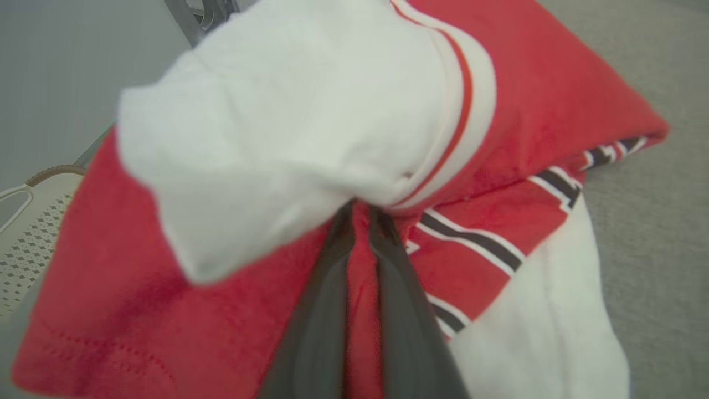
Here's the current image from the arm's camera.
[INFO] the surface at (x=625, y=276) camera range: 0.089 meters.
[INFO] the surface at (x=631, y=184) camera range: 0.105 meters.
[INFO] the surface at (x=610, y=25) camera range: 0.165 meters.
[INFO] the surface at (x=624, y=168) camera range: 0.109 meters.
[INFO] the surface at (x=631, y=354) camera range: 0.078 meters.
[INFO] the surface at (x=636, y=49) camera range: 0.150 meters.
